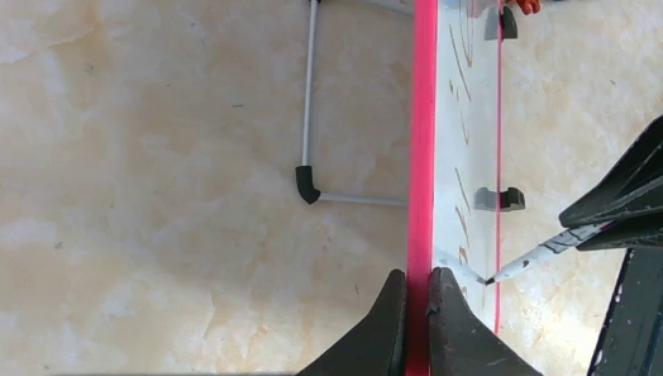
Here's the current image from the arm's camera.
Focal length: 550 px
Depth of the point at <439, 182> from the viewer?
15.1 cm
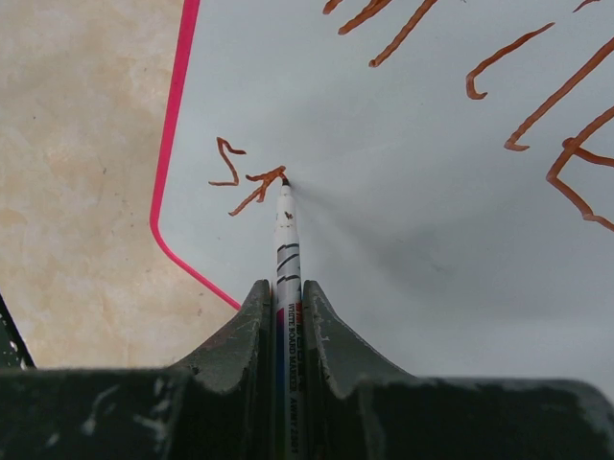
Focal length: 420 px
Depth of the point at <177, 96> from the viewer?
18.4 cm
